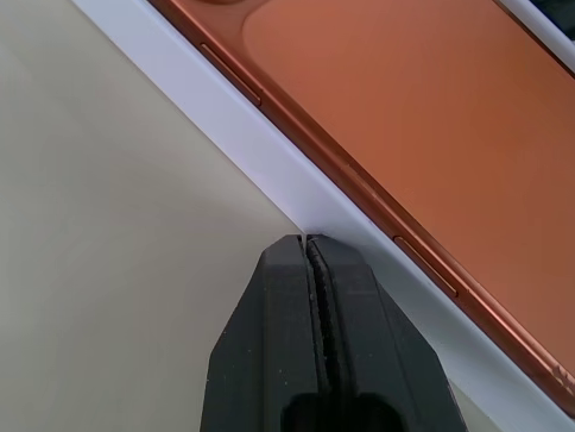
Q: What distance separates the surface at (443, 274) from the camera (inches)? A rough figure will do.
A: That's 4 in.
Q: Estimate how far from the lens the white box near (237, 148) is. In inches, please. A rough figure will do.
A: The camera is 4 in from the white box near (237, 148).
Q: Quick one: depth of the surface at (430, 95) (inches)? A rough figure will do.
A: 4 in or so.
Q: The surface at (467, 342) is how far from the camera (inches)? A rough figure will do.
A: Looks like 4 in.
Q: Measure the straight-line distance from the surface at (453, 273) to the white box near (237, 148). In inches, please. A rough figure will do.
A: Close to 2 in.
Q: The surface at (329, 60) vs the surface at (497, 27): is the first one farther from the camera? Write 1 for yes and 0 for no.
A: 0
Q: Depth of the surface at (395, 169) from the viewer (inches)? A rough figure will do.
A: 4 in.
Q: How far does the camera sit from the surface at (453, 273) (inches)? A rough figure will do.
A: That's 4 in.
